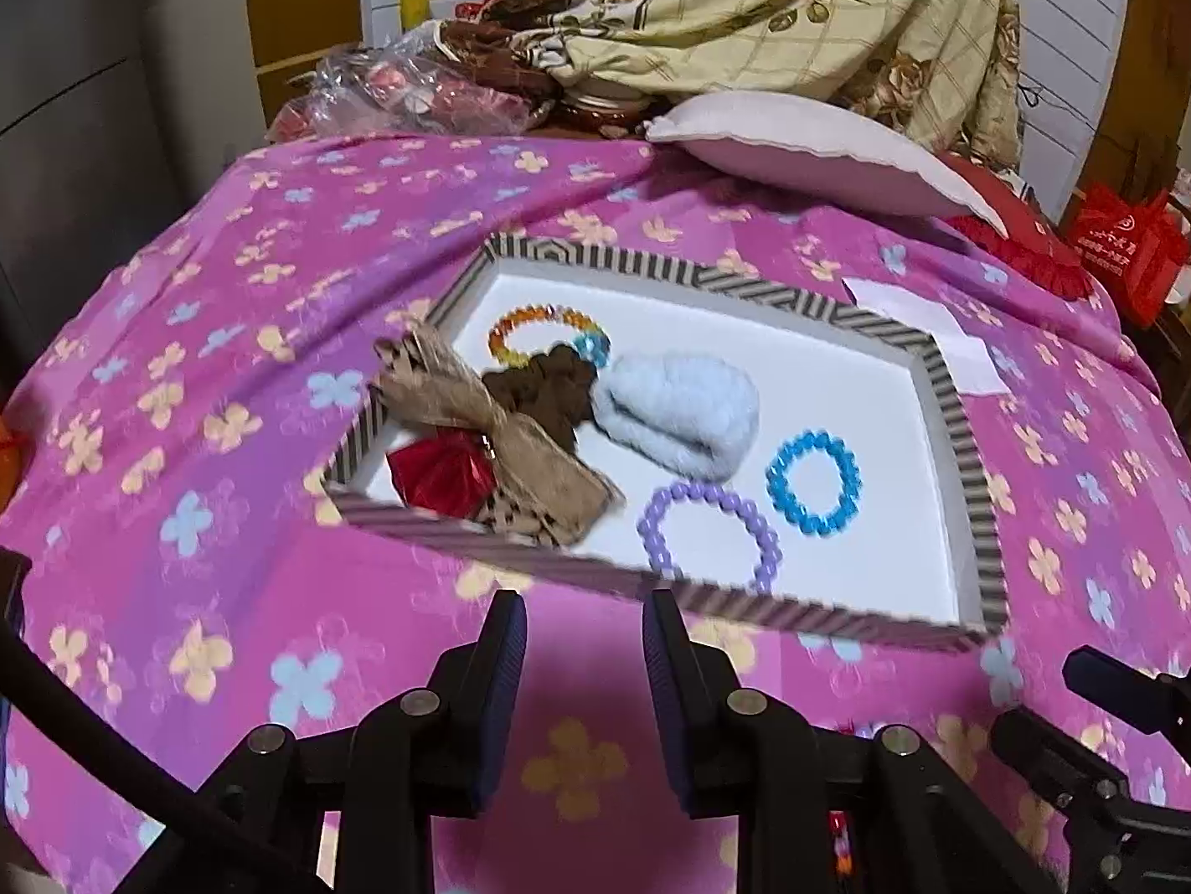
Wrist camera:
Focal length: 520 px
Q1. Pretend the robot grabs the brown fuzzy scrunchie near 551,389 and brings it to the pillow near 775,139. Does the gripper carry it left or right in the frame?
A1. Right

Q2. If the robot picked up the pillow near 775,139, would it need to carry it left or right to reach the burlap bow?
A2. Left

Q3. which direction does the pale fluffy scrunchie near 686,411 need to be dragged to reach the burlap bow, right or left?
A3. Left

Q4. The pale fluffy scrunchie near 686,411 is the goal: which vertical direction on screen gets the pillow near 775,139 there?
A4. Down

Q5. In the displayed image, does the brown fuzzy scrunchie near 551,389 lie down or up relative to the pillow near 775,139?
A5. Down

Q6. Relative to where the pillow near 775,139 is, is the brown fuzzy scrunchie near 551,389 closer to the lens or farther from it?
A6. Closer

